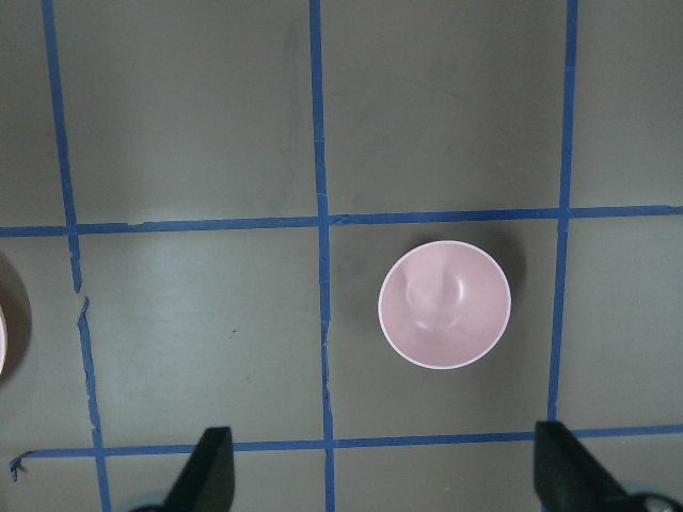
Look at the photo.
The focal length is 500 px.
**Question:** need distance pixel <215, 347> to pixel <31, 440>
Report lengths in centimeters. A rough figure will do. Return JSON.
**Answer:** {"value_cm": 22}

**Question:** how far away is pixel <349, 65> from pixel <205, 197>
Report lengths in centimeters. A rough figure will do. Return JSON.
**Answer:** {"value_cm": 18}

**Question:** Estimate how far from the lens pixel <31, 440> is. Report lengths in centimeters. A rough figure will do. Return JSON.
**Answer:** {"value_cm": 52}

**Question:** what is distance of pixel <33, 309> to the camera
Report lengths in centimeters. A rough figure will do. Return JSON.
**Answer:** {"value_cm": 49}

